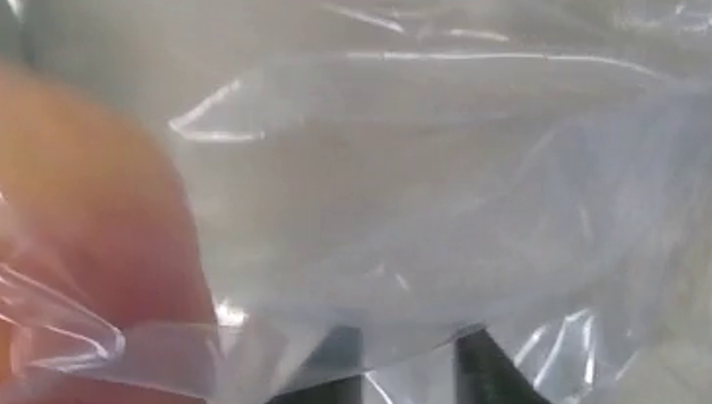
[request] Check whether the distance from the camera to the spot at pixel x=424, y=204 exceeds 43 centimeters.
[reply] no
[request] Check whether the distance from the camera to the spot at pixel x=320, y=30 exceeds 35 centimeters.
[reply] no
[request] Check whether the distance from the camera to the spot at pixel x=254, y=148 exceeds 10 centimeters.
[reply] yes
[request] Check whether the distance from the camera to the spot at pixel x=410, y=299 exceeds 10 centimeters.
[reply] yes
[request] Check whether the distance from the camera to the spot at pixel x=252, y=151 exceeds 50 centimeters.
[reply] no
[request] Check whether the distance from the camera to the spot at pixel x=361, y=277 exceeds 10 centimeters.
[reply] yes
